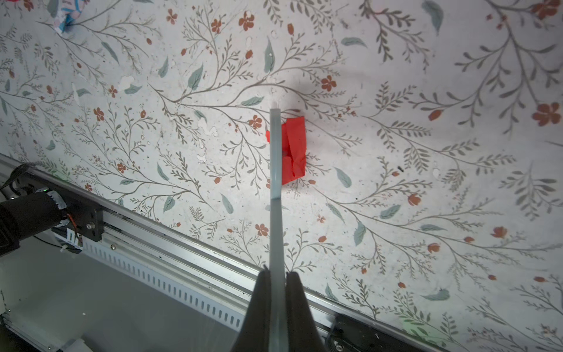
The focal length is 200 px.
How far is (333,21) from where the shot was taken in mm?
186

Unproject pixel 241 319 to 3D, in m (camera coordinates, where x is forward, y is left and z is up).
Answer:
(0.316, 0.061, -0.222)

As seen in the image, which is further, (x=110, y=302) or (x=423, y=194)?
(x=110, y=302)

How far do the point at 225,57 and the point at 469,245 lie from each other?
32.1 centimetres

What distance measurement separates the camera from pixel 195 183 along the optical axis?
0.906ft

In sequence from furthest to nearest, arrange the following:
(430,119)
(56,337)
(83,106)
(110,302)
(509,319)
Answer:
(56,337) → (110,302) → (83,106) → (509,319) → (430,119)

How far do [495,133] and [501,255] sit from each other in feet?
0.385

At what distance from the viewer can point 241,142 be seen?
24.2 cm

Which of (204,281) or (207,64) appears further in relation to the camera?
(204,281)

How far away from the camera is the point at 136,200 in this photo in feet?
1.036

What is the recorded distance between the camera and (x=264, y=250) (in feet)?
0.900

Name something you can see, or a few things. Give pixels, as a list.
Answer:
- small pale brush (275, 158)

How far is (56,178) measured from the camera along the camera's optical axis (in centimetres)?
35.7

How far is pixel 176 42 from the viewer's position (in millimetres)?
232

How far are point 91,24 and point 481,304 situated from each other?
564 millimetres

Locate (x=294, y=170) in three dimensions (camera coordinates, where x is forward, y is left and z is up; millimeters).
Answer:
(206, -16, 1)

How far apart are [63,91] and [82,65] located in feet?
0.200

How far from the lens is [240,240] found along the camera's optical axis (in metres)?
0.281
